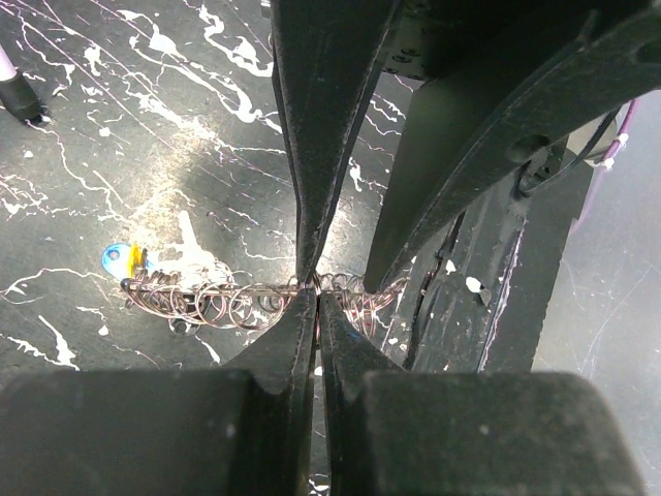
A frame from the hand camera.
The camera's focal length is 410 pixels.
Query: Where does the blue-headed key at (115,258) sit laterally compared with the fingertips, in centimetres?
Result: 14.0 cm left
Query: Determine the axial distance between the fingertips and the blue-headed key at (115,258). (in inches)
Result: 3.5 in
